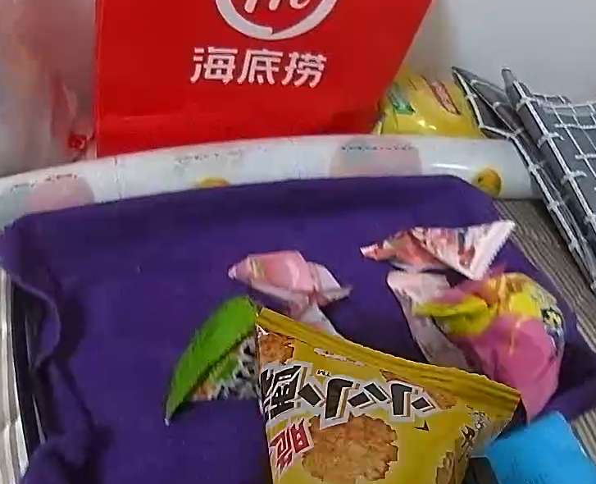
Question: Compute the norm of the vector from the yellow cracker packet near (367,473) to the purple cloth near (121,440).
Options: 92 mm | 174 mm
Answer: 174 mm

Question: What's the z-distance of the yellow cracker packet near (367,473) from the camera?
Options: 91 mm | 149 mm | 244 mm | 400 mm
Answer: 91 mm

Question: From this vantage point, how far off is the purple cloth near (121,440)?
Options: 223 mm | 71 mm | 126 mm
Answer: 223 mm

